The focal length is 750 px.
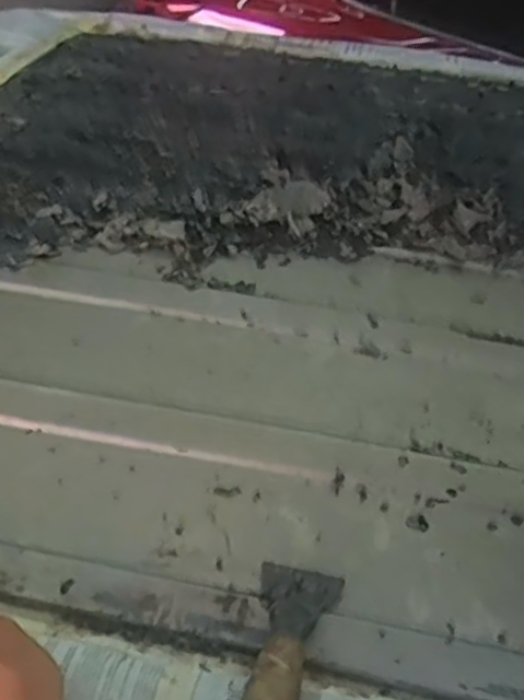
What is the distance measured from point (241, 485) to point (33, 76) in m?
0.777

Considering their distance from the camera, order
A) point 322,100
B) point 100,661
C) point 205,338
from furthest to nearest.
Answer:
point 322,100 → point 205,338 → point 100,661

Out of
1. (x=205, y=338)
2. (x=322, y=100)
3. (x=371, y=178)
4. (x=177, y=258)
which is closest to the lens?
(x=205, y=338)

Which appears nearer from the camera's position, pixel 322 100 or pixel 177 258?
pixel 177 258

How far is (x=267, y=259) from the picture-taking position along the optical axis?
0.811 meters

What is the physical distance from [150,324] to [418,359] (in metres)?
0.256

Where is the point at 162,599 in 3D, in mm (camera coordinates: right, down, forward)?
(-72, 181, 537)

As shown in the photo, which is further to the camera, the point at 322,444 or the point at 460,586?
the point at 322,444

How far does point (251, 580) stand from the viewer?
0.549 metres

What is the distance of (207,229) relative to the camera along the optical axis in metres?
0.815

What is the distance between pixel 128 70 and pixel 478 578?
2.949ft

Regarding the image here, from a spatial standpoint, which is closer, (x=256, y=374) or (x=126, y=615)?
(x=126, y=615)

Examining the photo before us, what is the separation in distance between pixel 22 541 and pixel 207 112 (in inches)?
26.30

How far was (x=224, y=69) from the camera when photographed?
1.158 metres

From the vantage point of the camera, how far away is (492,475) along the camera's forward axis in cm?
61.9

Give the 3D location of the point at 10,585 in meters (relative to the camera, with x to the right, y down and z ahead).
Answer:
(-0.183, 0.171, 0.540)

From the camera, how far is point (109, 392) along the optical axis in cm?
66.2

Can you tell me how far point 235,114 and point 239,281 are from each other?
0.352 m

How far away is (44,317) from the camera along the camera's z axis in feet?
2.393

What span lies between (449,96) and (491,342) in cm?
54.3

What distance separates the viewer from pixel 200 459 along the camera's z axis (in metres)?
0.619

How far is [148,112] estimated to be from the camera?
3.371 feet

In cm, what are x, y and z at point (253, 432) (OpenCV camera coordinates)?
(-0.7, 7.0, 63.7)
